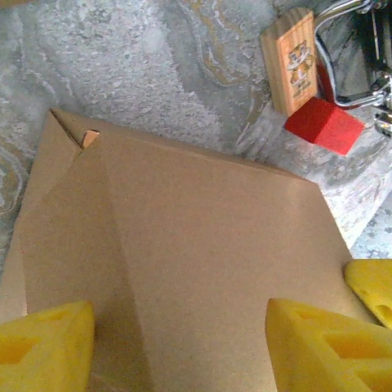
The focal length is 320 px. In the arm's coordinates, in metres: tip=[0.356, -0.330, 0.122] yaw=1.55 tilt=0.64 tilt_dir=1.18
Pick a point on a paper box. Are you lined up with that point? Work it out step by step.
Paper box: at (179, 221)
Spot straight below the gripper: (169, 303)
Gap right in the image ≈ 0.021 m
Gap up in the image ≈ 0.004 m
Image right, in the arm's axes = (cos(yaw), sin(yaw)) = (cos(1.55), sin(1.55)) = (0.021, 1.000)
Image up, in the arm's axes = (-sin(yaw), cos(yaw)) = (-1.000, 0.021)
Move = gap right × image right + gap up × image up = 0.021 × (0.021, 1.000) + 0.004 × (-1.000, 0.021) = (-0.004, 0.021) m
New position = tip + move = (0.356, -0.330) + (-0.004, 0.021) = (0.352, -0.309) m
Length of the move = √((-0.004)² + 0.021²) = 0.021 m
Lined up (within 0.02 m)? 0.021 ≥ 0.02, so no
